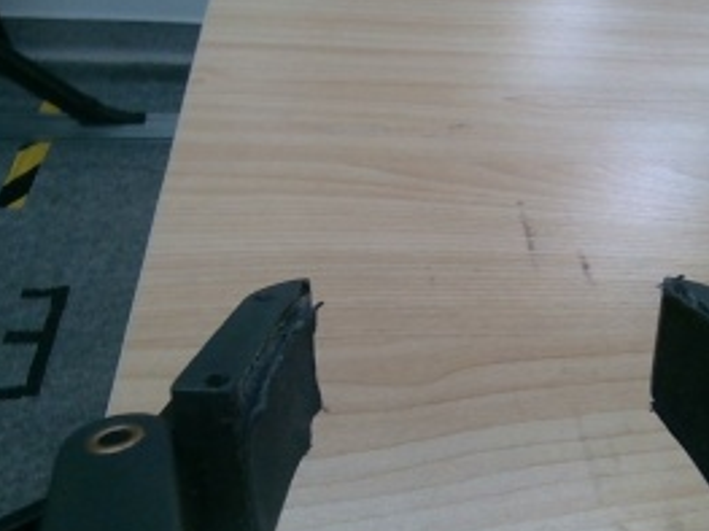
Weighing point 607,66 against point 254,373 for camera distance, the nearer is point 254,373.
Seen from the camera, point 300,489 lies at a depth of 168mm.
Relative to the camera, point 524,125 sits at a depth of 288mm.
